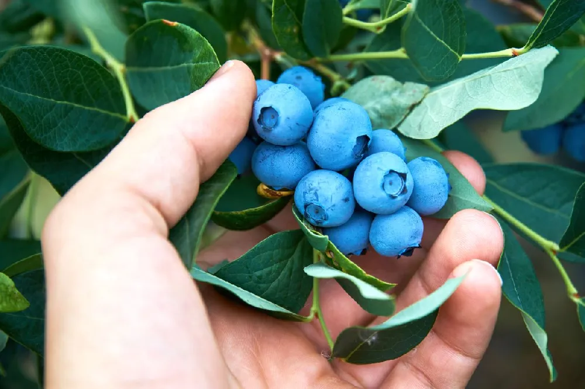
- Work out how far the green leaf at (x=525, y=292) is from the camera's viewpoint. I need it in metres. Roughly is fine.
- roughly 0.20 metres
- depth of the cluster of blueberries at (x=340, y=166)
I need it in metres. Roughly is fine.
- roughly 0.18 metres
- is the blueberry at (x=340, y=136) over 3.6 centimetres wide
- no
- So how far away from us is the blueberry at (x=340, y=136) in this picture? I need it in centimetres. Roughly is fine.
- roughly 18 centimetres
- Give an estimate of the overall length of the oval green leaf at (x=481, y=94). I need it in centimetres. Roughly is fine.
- roughly 4 centimetres
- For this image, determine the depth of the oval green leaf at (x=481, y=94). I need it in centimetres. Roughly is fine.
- roughly 18 centimetres
